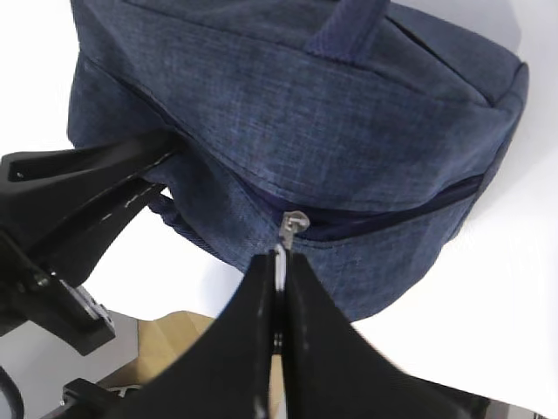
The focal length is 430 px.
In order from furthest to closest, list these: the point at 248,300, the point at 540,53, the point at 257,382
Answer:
the point at 540,53, the point at 248,300, the point at 257,382

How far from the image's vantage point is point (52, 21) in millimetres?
453

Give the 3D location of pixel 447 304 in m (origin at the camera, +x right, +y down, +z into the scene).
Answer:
(0.132, 0.087, 0.340)

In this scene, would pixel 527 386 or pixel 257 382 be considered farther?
pixel 527 386

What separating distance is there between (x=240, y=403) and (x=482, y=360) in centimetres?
33.5

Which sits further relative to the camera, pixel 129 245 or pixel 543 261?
pixel 129 245

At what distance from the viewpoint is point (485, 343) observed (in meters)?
0.33

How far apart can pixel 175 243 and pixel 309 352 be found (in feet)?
1.28

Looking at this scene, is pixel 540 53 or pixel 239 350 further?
pixel 540 53

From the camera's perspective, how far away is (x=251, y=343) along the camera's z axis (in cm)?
7.6

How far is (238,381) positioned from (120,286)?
0.47 m

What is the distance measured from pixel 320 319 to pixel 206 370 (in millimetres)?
26

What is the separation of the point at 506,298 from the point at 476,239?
0.157 feet

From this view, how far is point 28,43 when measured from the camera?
476 millimetres

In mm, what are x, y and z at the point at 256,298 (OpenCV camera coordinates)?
(-5, 22, 92)

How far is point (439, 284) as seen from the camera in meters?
0.34

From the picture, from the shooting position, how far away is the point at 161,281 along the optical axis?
0.46 m

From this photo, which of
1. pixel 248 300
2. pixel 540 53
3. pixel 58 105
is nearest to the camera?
pixel 248 300

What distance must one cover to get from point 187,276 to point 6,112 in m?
0.30

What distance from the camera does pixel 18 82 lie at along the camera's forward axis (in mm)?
496

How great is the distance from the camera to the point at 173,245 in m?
0.45

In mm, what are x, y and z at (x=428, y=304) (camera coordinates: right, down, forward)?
(119, 89, 347)

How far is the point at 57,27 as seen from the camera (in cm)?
45.2
